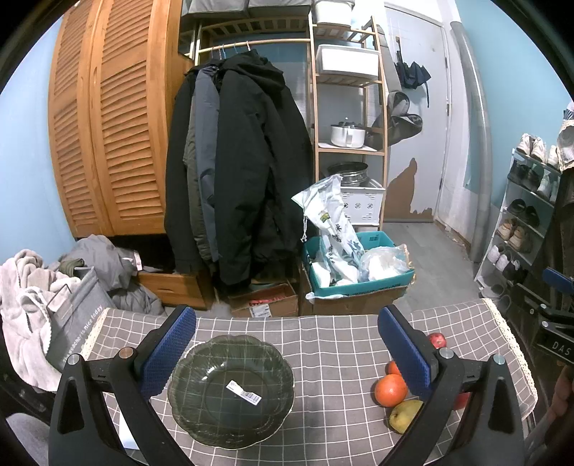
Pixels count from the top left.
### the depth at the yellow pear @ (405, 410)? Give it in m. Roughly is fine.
0.25 m

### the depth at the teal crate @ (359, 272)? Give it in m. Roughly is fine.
0.69 m

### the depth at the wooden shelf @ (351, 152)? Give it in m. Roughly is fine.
0.78 m

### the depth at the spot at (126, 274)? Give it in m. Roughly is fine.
0.73 m

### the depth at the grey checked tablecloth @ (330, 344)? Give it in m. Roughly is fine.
0.43 m

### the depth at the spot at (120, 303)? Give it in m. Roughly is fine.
0.71 m

